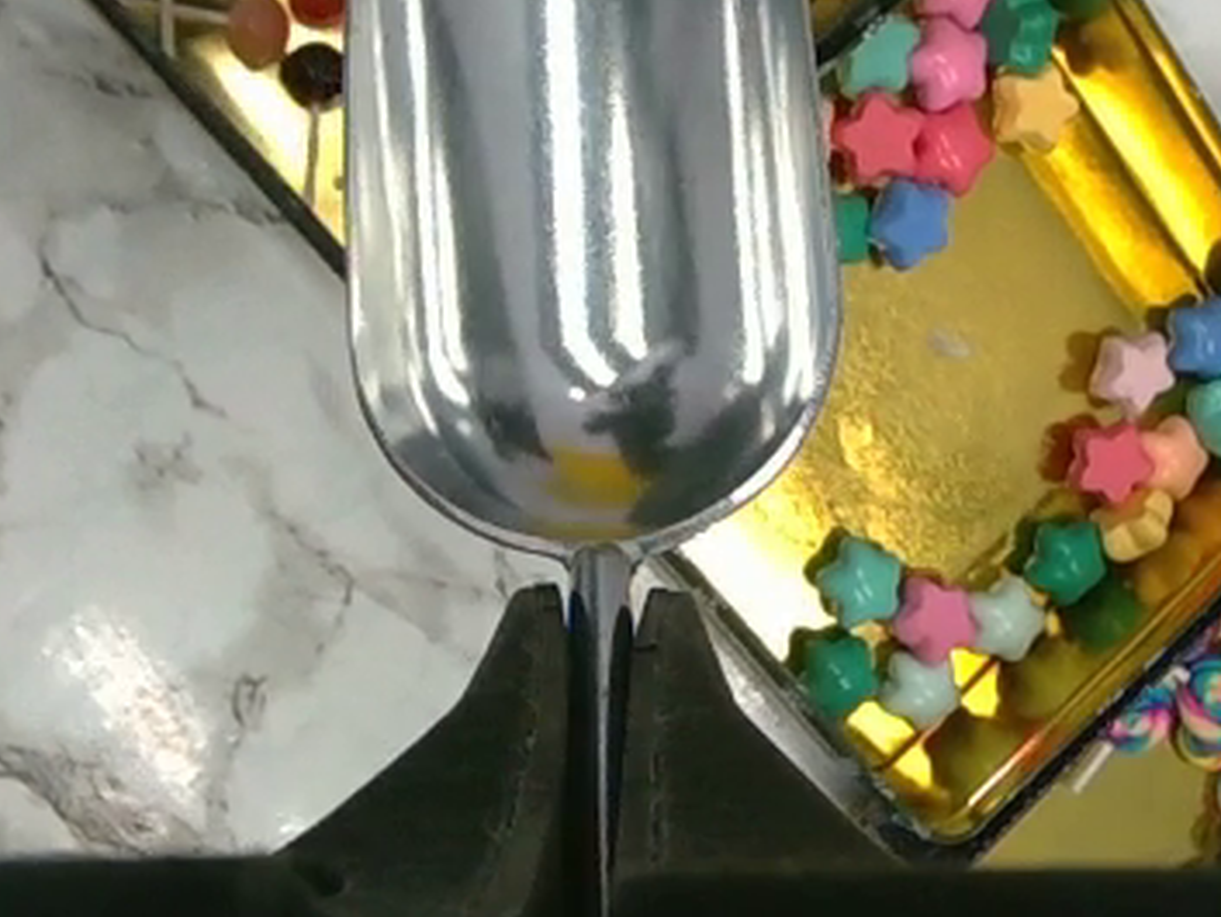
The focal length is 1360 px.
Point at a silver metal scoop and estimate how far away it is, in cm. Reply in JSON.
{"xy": [589, 212], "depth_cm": 11.5}
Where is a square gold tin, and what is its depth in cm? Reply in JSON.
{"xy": [1143, 811], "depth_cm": 41.1}
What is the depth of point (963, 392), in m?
0.37
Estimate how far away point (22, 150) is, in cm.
30.5
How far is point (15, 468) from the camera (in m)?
0.31
